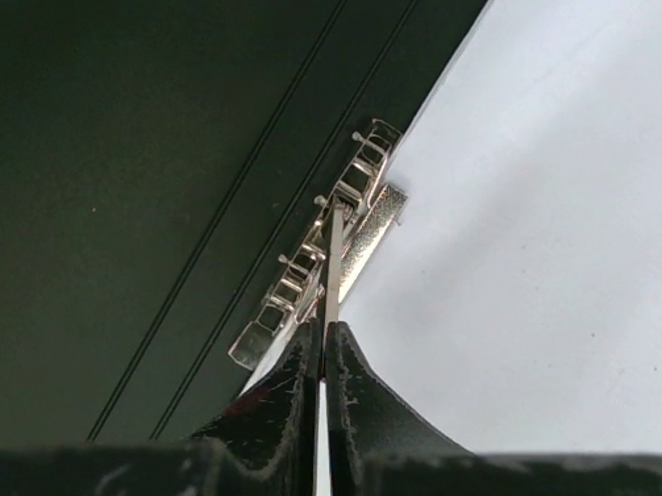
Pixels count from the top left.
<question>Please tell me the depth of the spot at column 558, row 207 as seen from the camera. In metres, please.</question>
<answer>Its depth is about 0.208 m.</answer>
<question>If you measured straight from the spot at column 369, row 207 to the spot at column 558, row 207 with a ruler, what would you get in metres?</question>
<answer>Estimated: 0.071 m.</answer>
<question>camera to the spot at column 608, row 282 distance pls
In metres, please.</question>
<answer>Maybe 0.218 m.</answer>
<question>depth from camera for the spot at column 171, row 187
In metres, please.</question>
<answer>It's roughly 0.190 m from the lens.</answer>
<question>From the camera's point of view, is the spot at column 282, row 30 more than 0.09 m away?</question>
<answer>Yes</answer>
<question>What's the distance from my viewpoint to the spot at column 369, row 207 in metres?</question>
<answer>Maybe 0.197 m.</answer>
